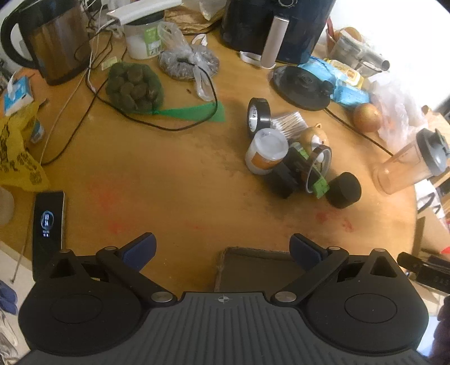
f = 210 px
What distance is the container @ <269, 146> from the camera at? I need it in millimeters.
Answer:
about 295mm
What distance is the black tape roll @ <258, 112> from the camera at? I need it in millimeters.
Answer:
about 305mm
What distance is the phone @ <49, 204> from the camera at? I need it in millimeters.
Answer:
about 259mm
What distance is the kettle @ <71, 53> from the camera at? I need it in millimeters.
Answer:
about 320mm
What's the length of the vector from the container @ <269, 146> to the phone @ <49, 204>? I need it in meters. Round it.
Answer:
about 0.37m
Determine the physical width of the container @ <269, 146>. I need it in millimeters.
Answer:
about 50mm
